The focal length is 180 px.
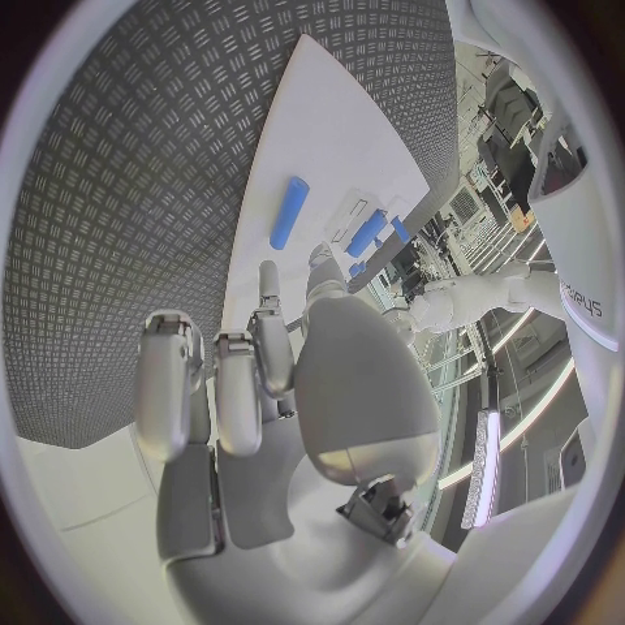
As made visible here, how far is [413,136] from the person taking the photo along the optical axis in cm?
14.0

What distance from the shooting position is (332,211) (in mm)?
175

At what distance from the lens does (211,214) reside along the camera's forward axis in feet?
0.335

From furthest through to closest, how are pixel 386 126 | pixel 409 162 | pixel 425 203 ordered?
pixel 425 203 → pixel 409 162 → pixel 386 126

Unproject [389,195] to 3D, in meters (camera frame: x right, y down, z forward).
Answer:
(0.119, -0.133, 0.214)

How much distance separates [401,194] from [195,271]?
0.292 m

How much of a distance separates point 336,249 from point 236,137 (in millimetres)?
197

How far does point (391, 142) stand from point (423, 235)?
0.741m

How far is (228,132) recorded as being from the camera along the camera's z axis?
6.9 centimetres

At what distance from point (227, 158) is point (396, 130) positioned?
0.161m

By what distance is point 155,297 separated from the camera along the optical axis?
4.56 inches

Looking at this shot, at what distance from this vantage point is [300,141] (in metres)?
0.095

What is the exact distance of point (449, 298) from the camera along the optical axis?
1.183ft

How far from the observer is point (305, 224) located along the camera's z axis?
6.64 inches

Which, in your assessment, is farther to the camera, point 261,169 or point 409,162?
point 409,162

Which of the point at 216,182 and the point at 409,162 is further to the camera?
the point at 409,162

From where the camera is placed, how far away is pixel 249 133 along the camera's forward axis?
0.076 m

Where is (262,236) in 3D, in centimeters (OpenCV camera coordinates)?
(-4.0, -5.3, 14.7)

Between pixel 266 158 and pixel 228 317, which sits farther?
pixel 228 317

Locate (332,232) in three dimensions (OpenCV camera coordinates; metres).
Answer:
(0.032, -0.078, 0.205)

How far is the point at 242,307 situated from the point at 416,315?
16.13 inches

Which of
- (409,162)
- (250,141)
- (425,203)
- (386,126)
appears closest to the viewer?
(250,141)
